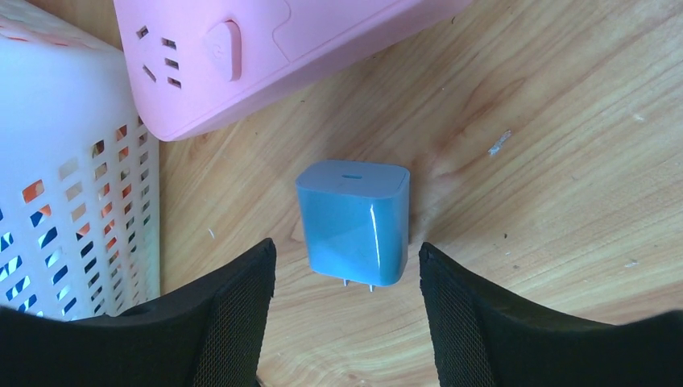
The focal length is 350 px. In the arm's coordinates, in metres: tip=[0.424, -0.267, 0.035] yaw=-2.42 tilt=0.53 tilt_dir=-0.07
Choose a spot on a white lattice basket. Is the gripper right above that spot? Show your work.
White lattice basket: at (72, 185)
Spot straight below the gripper: (346, 240)
Gap right in the picture ≈ -0.084 m
Gap up in the picture ≈ 0.032 m
Picture right, in the arm's axes = (cos(yaw), sin(yaw)) = (cos(-2.42), sin(-2.42)) = (-0.751, -0.661)
Picture up, in the arm's axes = (-sin(yaw), cos(yaw)) = (0.661, -0.751)
Move = gap right × picture right + gap up × picture up = -0.084 × (-0.751, -0.661) + 0.032 × (0.661, -0.751) = (0.084, 0.031) m
New position = tip + move = (0.424, -0.267) + (0.084, 0.031) = (0.508, -0.236) m
Distance to move = √(0.084² + 0.031²) = 0.090 m
Lined up (within 0.02 m)? 0.090 ≥ 0.02, so no
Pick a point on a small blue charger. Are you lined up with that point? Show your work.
Small blue charger: at (354, 222)
Spot straight below the gripper: (346, 240)
Gap right in the picture ≈ 0.009 m
Gap up in the picture ≈ 0.020 m
Picture right, in the arm's axes = (cos(yaw), sin(yaw)) = (cos(-2.42), sin(-2.42)) = (-0.751, -0.661)
Picture up, in the arm's axes = (-sin(yaw), cos(yaw)) = (0.661, -0.751)
Move = gap right × picture right + gap up × picture up = 0.009 × (-0.751, -0.661) + 0.020 × (0.661, -0.751) = (0.006, -0.021) m
New position = tip + move = (0.424, -0.267) + (0.006, -0.021) = (0.430, -0.288) m
Distance to move = √(0.006² + (-0.021)²) = 0.022 m
Lined up (within 0.02 m)? 0.022 ≥ 0.02, so no
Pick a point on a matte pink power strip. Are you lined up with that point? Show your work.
Matte pink power strip: at (322, 40)
Spot straight below the gripper: (346, 240)
Gap right in the picture ≈ 0.008 m, ignoring height (the point only appears left of the landing spot because of the viewpoint)
Gap up in the picture ≈ 0.081 m
Picture right, in the arm's axes = (cos(yaw), sin(yaw)) = (cos(-2.42), sin(-2.42)) = (-0.751, -0.661)
Picture up, in the arm's axes = (-sin(yaw), cos(yaw)) = (0.661, -0.751)
Move = gap right × picture right + gap up × picture up = 0.008 × (-0.751, -0.661) + 0.081 × (0.661, -0.751) = (0.048, -0.066) m
New position = tip + move = (0.424, -0.267) + (0.048, -0.066) = (0.472, -0.333) m
Distance to move = √(0.048² + (-0.066)²) = 0.082 m
Lined up (within 0.02 m)? 0.082 ≥ 0.02, so no
